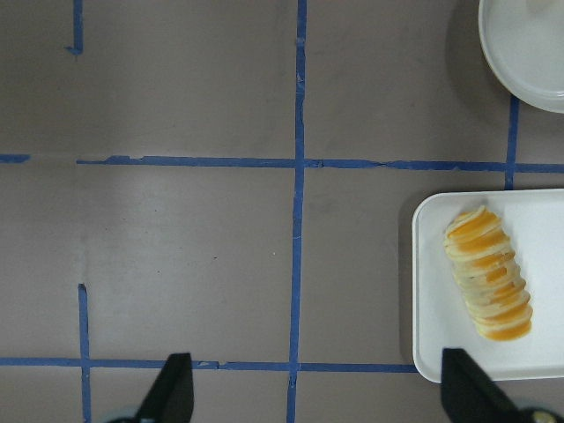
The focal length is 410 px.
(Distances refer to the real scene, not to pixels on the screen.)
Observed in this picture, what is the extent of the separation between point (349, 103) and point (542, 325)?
0.345 m

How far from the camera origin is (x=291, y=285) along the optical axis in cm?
47.5

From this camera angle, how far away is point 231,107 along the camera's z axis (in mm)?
451

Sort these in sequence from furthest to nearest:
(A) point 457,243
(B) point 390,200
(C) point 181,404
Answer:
(B) point 390,200, (A) point 457,243, (C) point 181,404

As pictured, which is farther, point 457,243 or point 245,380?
point 245,380

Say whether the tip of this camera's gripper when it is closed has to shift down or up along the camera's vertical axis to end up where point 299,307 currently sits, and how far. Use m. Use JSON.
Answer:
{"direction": "down", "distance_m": 0.053}

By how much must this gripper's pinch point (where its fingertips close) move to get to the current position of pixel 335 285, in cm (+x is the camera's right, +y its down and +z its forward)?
(4.8, 2.6, 31.5)

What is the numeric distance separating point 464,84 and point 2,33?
509mm

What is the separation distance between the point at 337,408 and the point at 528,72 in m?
0.440

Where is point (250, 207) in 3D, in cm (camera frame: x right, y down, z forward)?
(-3.7, -0.6, 46.4)

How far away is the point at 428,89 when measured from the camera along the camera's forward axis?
45.0 cm

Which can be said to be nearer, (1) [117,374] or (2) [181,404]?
(2) [181,404]

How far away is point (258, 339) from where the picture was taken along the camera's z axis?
18.99 inches

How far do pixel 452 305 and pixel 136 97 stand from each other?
42.9 centimetres

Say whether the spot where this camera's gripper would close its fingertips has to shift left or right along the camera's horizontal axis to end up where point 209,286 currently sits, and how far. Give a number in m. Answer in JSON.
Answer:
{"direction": "left", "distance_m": 0.098}

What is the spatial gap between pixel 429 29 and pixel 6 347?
60.7cm

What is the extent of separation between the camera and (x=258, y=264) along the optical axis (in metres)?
0.472

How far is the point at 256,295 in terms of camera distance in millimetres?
476

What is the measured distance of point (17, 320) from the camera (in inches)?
18.90

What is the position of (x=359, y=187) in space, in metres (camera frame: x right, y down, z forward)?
(0.087, -0.029, 0.462)

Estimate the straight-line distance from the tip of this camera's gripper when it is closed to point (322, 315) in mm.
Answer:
326

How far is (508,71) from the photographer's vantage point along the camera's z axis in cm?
44.0

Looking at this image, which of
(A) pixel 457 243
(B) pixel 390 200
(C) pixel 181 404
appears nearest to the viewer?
(C) pixel 181 404

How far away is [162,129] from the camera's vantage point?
17.85 inches

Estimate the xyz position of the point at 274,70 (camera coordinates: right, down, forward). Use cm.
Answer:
(-0.9, -15.6, 44.7)

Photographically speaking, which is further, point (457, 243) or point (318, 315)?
point (318, 315)

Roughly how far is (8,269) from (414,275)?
1.540 feet
